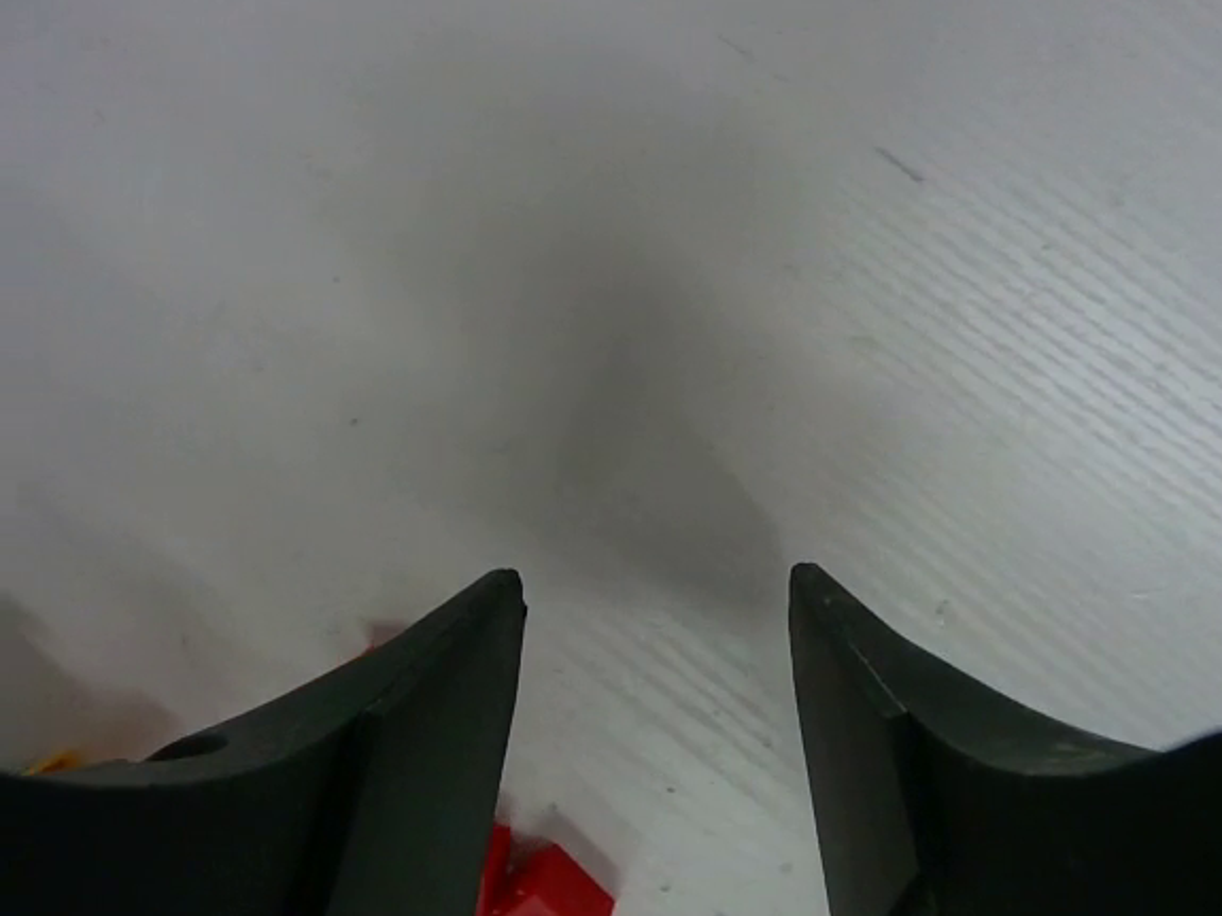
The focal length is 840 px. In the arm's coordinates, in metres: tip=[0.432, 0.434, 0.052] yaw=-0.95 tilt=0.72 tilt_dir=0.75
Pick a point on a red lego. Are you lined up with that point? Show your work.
Red lego: at (549, 914)
Going straight down, the gripper lands at: (667, 561)
Offset right in the image ≈ -0.025 m
Offset up in the image ≈ -0.072 m
Image right, in the arm's axes = (cos(yaw), sin(yaw)) = (cos(-0.95), sin(-0.95)) = (0.582, -0.813)
Image up, in the arm's axes = (-sin(yaw), cos(yaw)) = (0.813, 0.582)
Move = offset right * image right + offset up * image up = -0.025 * (0.582, -0.813) + (-0.072) * (0.813, 0.582) = (-0.073, -0.022) m
Goal = tip + move = (0.432, 0.434) + (-0.073, -0.022) = (0.359, 0.412) m
Distance to move = sqrt((-0.073)^2 + (-0.022)^2) = 0.076 m
Lined up (within 0.02 m)? 0.076 >= 0.02, so no
